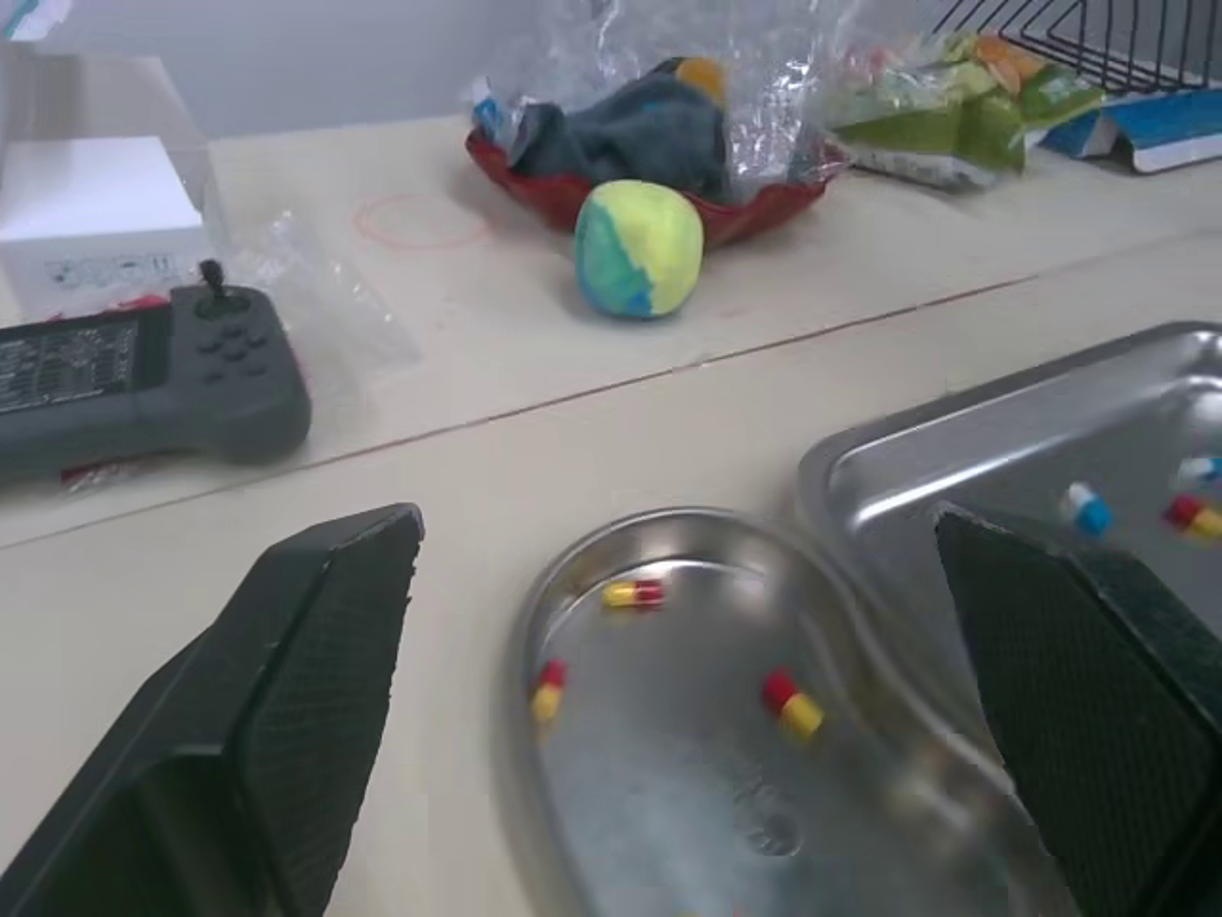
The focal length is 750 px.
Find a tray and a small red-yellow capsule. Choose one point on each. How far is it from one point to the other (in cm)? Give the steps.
Tray: pixel (669, 791), depth ≈ 20.6 cm
Small red-yellow capsule: pixel (625, 593), depth ≈ 25.0 cm
Difference in the image plane ≈ 4.9 cm
Depth difference = 25.0 - 20.6 = 4.4 cm
Distance = sqrt(difference in the image plane^2 + depth difference^2) = sqrt(4.9^2 + 4.4^2) = 6.6 cm
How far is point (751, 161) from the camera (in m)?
0.428
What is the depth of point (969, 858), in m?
0.192
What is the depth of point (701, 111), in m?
0.436
